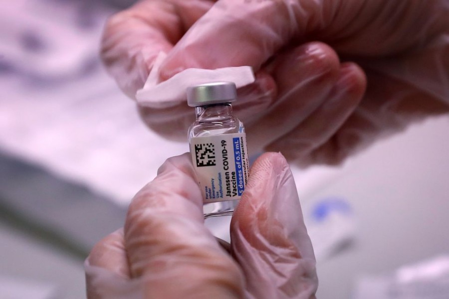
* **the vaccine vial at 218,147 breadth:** 1.5cm
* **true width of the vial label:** 1.7cm
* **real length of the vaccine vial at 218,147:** 3.5cm
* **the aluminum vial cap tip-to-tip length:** 1.3cm
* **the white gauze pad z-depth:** 16.2cm
